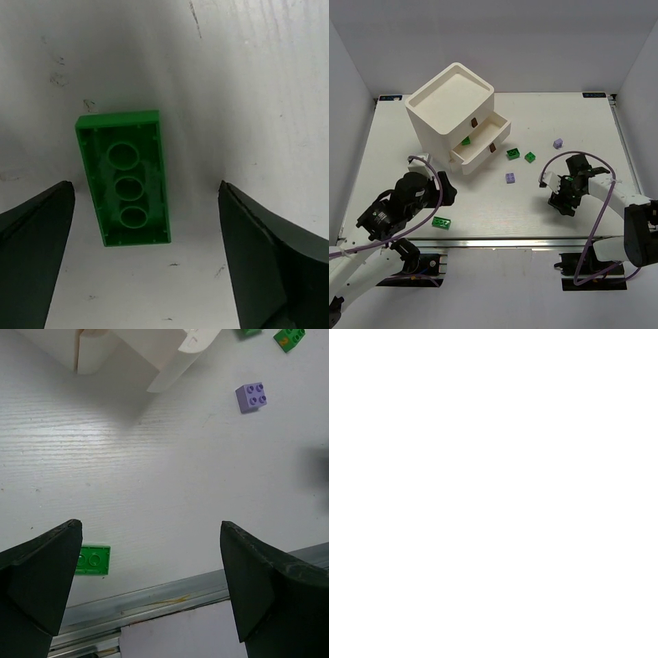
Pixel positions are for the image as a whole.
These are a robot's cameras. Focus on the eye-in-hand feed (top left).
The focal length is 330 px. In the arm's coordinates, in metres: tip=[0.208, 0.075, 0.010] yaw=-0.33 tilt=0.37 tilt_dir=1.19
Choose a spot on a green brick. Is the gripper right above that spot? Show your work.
Green brick: pixel (123, 178)
Where the gripper would land: (145, 188)
Offset right in the picture ≈ -0.009 m
Offset up in the picture ≈ 0.008 m
Picture right, in the arm's axes = (cos(yaw), sin(yaw)) = (cos(-0.33), sin(-0.33)) = (0.946, -0.324)
Picture up, in the arm's axes = (-sin(yaw), cos(yaw)) = (0.324, 0.946)
Move = offset right * picture right + offset up * picture up = -0.009 * (0.946, -0.324) + 0.008 * (0.324, 0.946) = (-0.006, 0.010) m
New position = tip + move = (0.208, 0.075) + (-0.006, 0.010) = (0.202, 0.085) m
Distance to move = sqrt((-0.006)^2 + 0.010^2) = 0.012 m
Lined up (within 0.02 m)? 0.012 < 0.02, so yes
